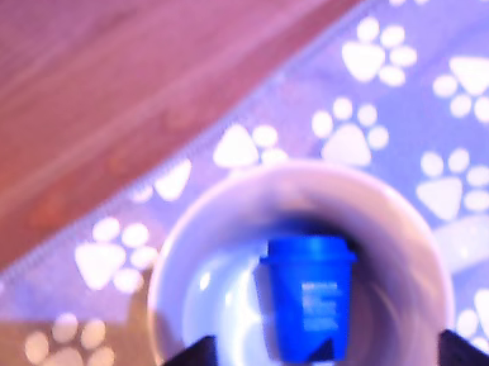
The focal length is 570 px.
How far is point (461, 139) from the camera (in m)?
0.25
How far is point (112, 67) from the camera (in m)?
0.26
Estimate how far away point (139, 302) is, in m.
0.23
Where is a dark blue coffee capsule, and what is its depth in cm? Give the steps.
Location: (309, 298)
Opposite edges: (308, 234), (308, 362)
Size in the image = 362 - 234 = 128 px
True size ~ 4.5 cm
Distance = focal length * true size / size in the image = 570 * 4.5 / 128 = 20.0 cm
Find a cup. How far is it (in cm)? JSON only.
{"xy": [175, 264], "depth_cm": 15.8}
